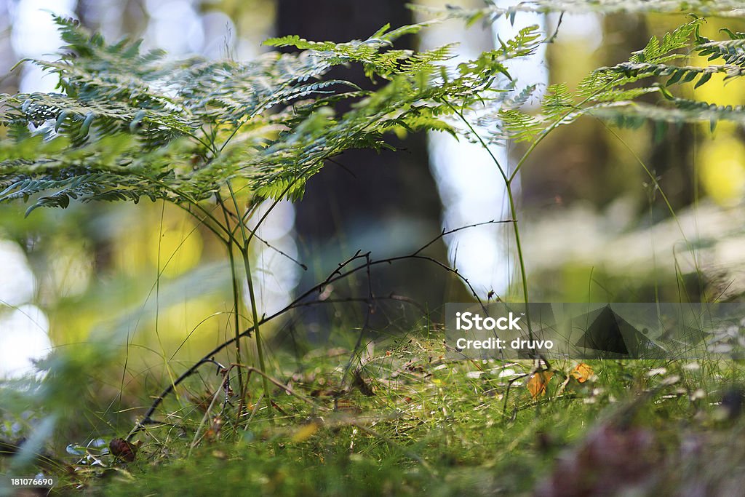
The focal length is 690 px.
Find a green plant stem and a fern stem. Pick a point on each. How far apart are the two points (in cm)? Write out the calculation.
Green plant stem: pixel (253, 304), depth ≈ 70.2 cm
Fern stem: pixel (512, 214), depth ≈ 79.1 cm
Difference in the image plane ≈ 29.6 cm
Depth difference = 79.1 − 70.2 = 8.9 cm
Distance = √(difference in the image plane² + depth difference²) = √(29.6² + 8.9²) = 30.9 cm
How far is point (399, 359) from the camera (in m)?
0.801
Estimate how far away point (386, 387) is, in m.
0.766
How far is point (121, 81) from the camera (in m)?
0.773
